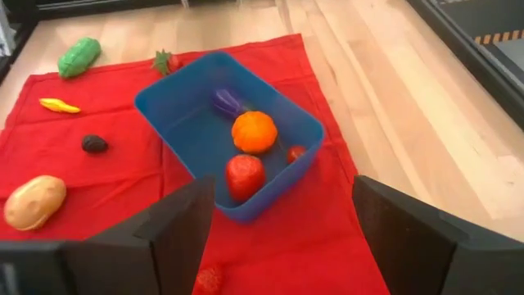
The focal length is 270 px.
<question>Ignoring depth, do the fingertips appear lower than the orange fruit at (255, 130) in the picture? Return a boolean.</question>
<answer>True</answer>
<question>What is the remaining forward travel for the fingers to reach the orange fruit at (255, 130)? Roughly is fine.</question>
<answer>195 mm</answer>
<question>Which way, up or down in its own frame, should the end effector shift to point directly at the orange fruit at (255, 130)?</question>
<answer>Down</answer>
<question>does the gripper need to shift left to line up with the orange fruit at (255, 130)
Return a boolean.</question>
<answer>True</answer>
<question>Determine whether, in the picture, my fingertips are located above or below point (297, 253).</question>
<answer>Above</answer>
